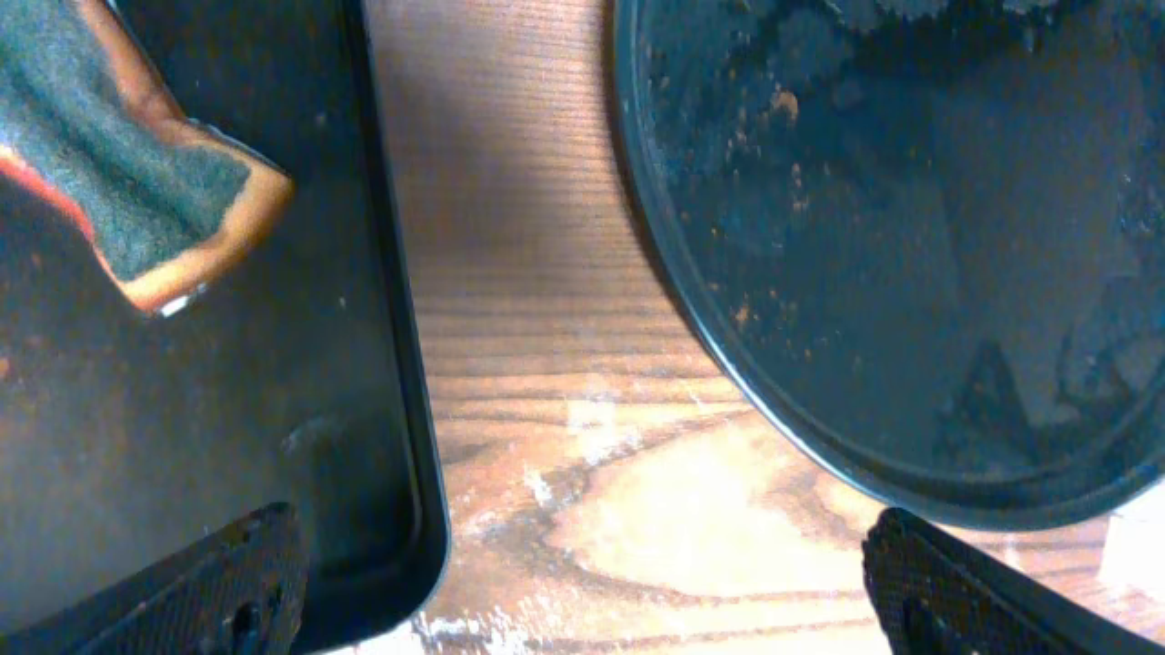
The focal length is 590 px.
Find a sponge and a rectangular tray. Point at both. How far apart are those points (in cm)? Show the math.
Sponge: pixel (172, 199), depth ~ 16.0 cm
Rectangular tray: pixel (188, 417), depth ~ 18.0 cm
Gap across the image ~ 6.3 cm
Depth gap = 18.0 - 16.0 = 2.0 cm
Straight-line distance = sqrt(gap across the image**2 + depth gap**2) = sqrt(6.3**2 + 2.0**2) = 6.6 cm
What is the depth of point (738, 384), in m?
0.217
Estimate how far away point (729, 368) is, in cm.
21.7
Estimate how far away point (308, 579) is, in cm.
18.4
